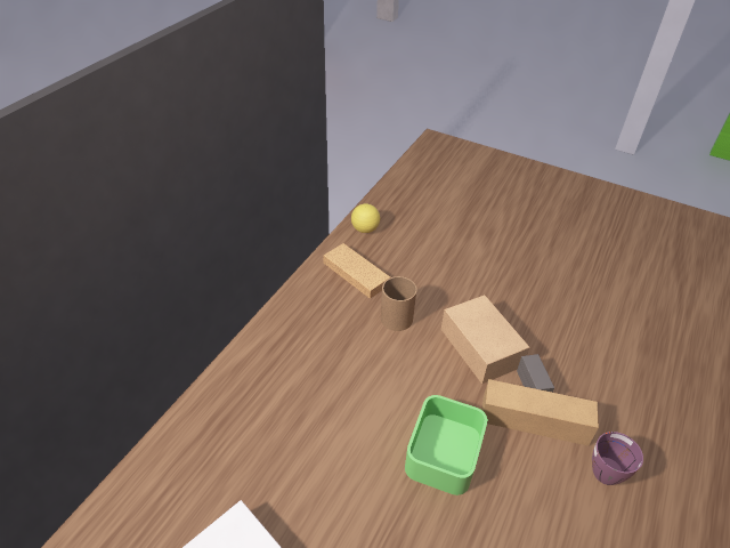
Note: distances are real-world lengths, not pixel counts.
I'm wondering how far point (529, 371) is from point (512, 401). 7.2 cm
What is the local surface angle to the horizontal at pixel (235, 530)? 0 degrees
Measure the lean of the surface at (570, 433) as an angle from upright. 0 degrees
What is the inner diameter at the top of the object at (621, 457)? 5.6 cm
